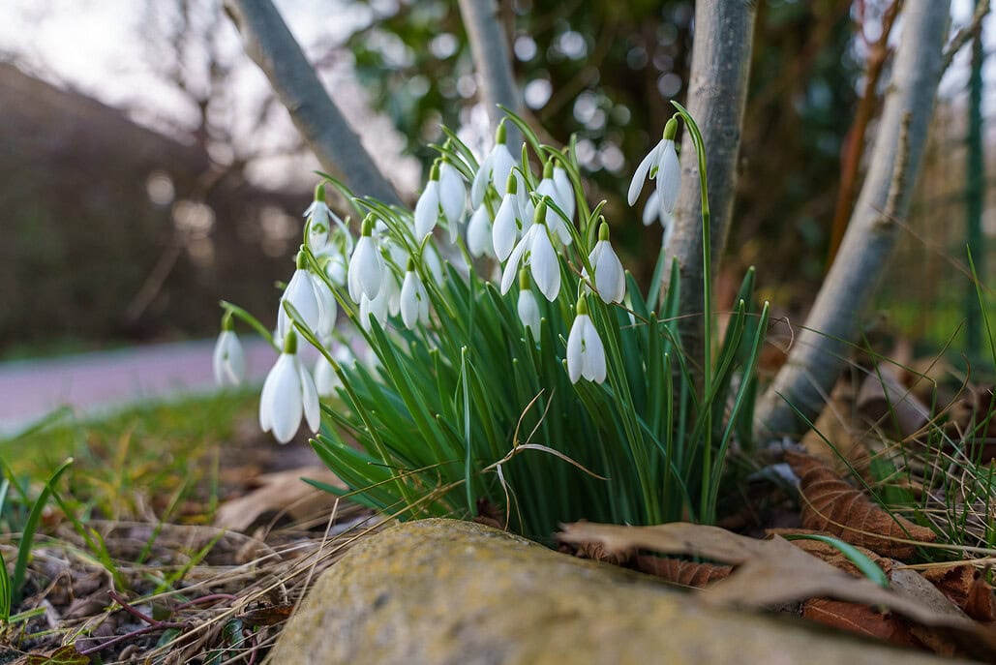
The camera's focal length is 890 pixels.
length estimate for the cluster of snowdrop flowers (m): 0.13
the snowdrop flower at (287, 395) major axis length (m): 0.03
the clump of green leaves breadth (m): 0.15
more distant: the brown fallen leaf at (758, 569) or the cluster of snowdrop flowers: cluster of snowdrop flowers
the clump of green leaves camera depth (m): 0.25
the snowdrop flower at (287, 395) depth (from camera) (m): 0.22
